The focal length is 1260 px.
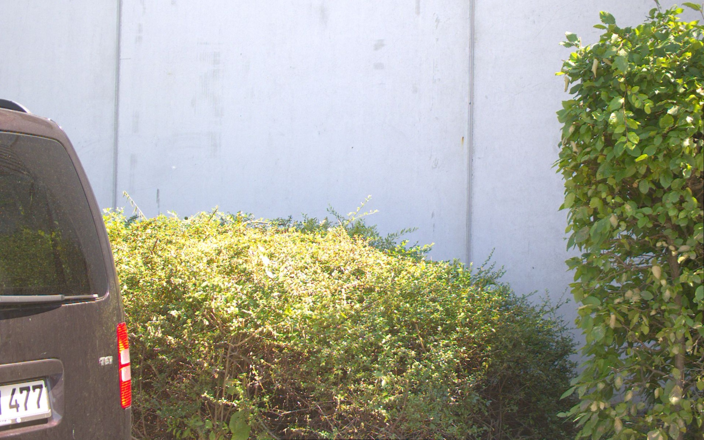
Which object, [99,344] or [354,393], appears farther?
[354,393]

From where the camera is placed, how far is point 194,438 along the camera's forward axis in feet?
17.0

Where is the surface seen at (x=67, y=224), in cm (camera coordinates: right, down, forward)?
(-93, 3, 416)

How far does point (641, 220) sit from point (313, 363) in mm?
1388

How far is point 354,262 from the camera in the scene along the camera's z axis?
6.09 metres

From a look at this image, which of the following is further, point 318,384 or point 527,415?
point 527,415

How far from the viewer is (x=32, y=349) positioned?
386cm

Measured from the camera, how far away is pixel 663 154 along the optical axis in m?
4.36

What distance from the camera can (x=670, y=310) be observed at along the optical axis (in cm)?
444

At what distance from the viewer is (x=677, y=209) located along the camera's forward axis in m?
4.43

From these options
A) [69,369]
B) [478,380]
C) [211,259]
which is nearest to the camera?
[69,369]

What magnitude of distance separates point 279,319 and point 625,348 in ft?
4.49

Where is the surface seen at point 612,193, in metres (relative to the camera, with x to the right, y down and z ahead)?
(0.93, -0.08, 4.44)

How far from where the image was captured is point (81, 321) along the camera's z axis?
4.07 m

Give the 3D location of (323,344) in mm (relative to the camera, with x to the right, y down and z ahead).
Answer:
(-105, 509, 4988)

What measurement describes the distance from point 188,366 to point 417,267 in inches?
58.1

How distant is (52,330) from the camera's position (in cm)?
404

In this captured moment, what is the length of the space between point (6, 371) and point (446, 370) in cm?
194

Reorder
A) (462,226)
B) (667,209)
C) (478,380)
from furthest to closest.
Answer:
(462,226)
(478,380)
(667,209)

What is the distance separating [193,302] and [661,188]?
1971 mm

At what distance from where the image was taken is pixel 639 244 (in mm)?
4563

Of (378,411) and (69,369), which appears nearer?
(69,369)

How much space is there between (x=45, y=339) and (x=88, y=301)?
492 millimetres
